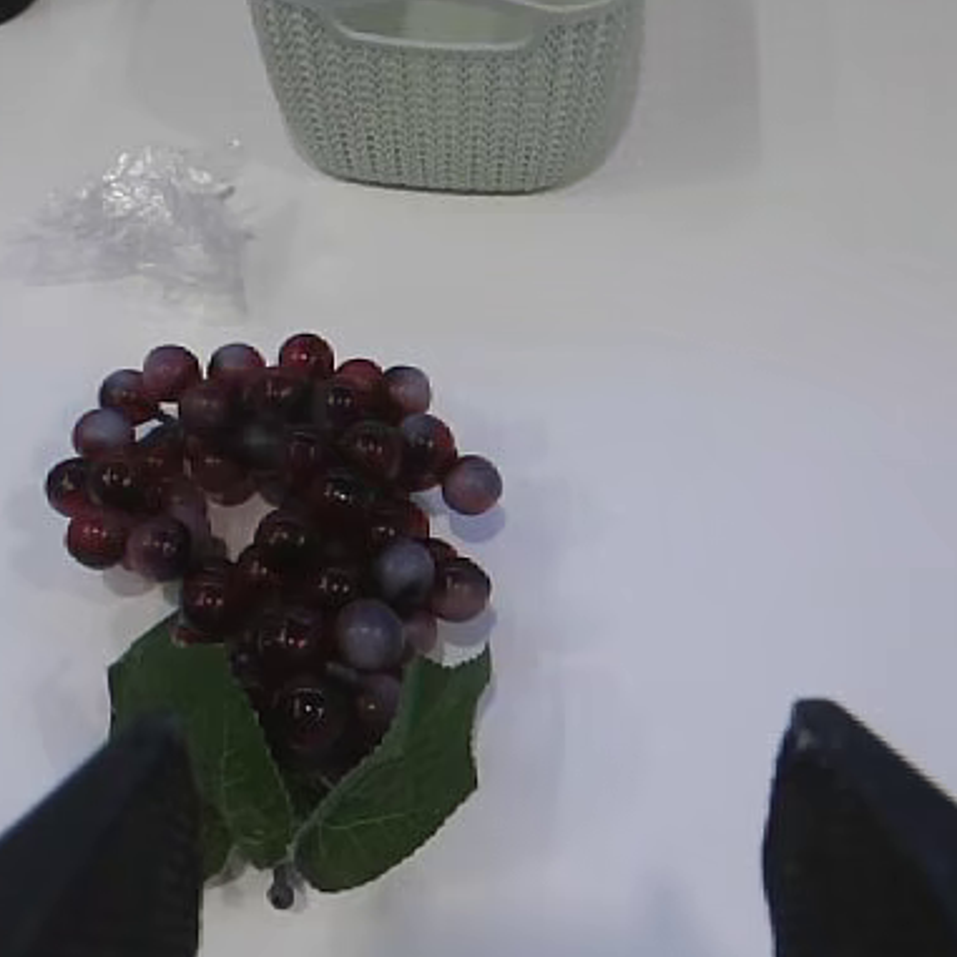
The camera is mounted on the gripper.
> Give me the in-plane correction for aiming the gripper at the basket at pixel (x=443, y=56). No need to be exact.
left by 1 centimeter / up by 3 centimeters
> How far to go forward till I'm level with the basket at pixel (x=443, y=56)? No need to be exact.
38 centimeters
